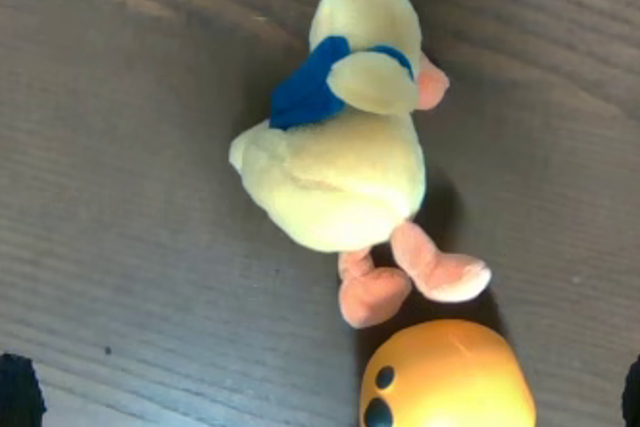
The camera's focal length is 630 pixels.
Should the hand be moved left or right to match up with the orange toy animal located at 446,402?
Answer:
right
Along the gripper's pointing direction, would the yellow plush duck located at 327,160 lie beyond a 300mm advance?
Answer:
no
Would the gripper still be short of the orange toy animal located at 446,402 after advancing 200mm in the direction it points?
Answer:
no
